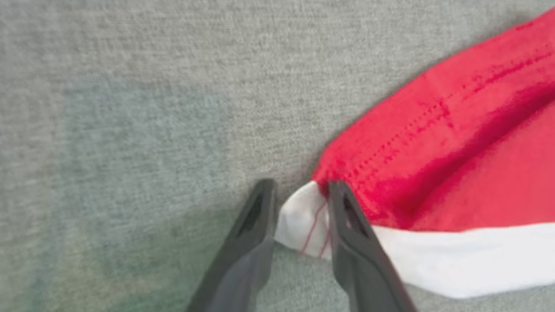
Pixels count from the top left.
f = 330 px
(1) Tell me the distance from the viewpoint to the surface at 531,243. Tell me briefly.
Solution: Maybe 11.8 cm.
(2) Tell me the distance from the viewpoint to the surface at 147,213. Tell me briefly.
Solution: Maybe 8.5 cm.
(3) Tell me the distance from the viewpoint to the surface at 384,165. Tell me briefly.
Solution: Maybe 10.7 cm.
(4) Tell me the distance from the viewpoint to the surface at 366,100. Tell me briefly.
Solution: Maybe 11.1 cm.
(5) Tell me the distance from the viewpoint to the surface at 522,6. Tell me briefly.
Solution: Maybe 14.3 cm.
(6) Tell me the distance from the viewpoint to the surface at 287,50. Tell me briefly.
Solution: Maybe 10.0 cm.
